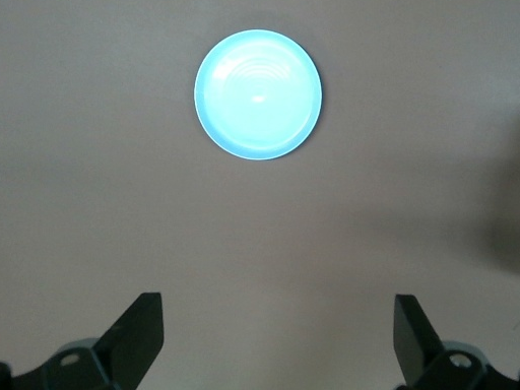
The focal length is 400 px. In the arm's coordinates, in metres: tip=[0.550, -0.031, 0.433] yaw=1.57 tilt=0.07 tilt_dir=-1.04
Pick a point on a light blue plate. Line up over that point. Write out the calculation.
Light blue plate: pixel (257, 94)
Where the gripper would land: (313, 173)
Gap right in the image ~ -0.081 m
Gap up in the image ~ 0.118 m
Image right, in the arm's axes = (cos(yaw), sin(yaw)) = (cos(1.57), sin(1.57)) = (0.001, 1.000)
Image up, in the arm's axes = (-sin(yaw), cos(yaw)) = (-1.000, 0.001)
Move = gap right * image right + gap up * image up = -0.081 * (0.001, 1.000) + 0.118 * (-1.000, 0.001) = (-0.118, -0.081) m
New position = tip + move = (0.550, -0.031) + (-0.118, -0.081) = (0.432, -0.112) m
Length of the move = sqrt((-0.118)**2 + (-0.081)**2) = 0.143 m
Lined up to begin with (within 0.02 m)? 0.143 >= 0.02, so no
